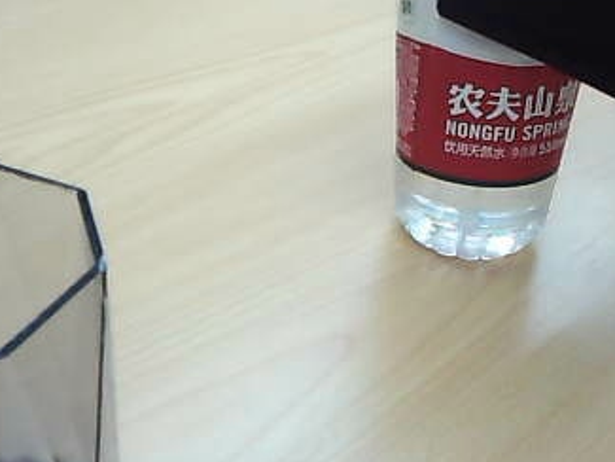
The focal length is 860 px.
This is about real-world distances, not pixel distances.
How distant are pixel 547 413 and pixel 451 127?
0.353 feet

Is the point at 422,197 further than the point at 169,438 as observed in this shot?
Yes

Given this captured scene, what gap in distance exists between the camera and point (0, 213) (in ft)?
0.711

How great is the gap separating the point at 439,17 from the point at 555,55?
41mm

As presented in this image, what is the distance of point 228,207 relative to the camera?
392mm

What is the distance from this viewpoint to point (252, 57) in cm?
52.6

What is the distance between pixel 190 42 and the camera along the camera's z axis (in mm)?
543

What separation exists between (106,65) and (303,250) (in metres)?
0.217

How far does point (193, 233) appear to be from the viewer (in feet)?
1.229

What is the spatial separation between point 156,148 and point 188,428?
0.613ft

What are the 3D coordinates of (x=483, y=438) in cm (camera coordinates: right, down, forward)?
(5.7, 6.8, 28.6)

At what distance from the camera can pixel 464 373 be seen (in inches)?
12.19

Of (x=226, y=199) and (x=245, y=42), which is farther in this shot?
(x=245, y=42)

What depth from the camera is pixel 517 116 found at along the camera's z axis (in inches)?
12.33

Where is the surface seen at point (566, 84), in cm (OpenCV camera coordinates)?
(9.4, -5.3, 31.2)

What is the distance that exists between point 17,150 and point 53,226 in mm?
234

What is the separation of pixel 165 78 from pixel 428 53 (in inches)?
8.96

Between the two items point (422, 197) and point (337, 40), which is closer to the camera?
point (422, 197)

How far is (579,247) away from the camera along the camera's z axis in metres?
0.373

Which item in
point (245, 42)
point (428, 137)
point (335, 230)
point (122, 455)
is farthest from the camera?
point (245, 42)

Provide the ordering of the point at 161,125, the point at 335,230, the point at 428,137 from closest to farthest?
the point at 428,137, the point at 335,230, the point at 161,125

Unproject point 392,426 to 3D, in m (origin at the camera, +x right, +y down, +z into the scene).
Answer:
(0.028, 0.065, 0.289)

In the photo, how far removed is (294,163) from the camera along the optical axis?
42.5 cm
